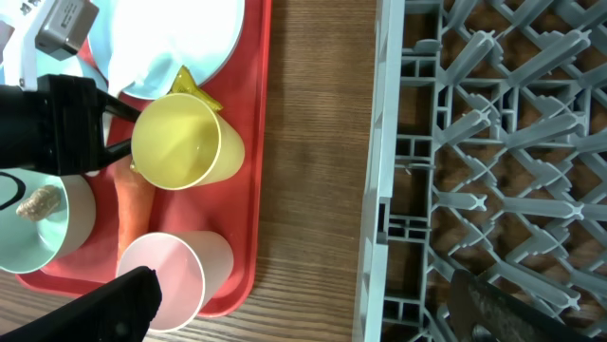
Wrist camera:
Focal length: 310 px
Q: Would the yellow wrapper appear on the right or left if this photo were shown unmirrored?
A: left
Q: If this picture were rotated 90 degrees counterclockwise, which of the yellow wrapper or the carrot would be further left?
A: the yellow wrapper
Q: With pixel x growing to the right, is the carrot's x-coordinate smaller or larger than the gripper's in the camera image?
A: smaller
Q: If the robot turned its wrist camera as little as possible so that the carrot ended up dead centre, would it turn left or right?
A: left
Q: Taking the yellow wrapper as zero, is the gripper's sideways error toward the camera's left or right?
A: right
